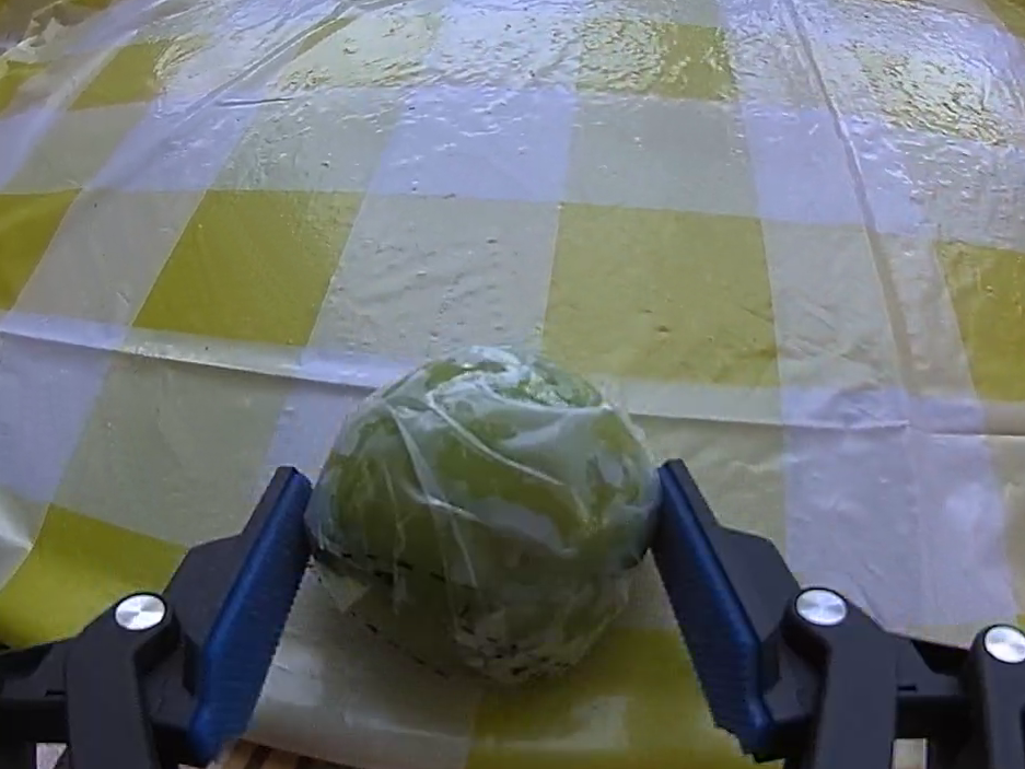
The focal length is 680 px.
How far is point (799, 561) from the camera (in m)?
0.12
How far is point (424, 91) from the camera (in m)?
0.23
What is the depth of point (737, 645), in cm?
7.2
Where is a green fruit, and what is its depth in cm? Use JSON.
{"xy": [482, 508], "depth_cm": 9.3}
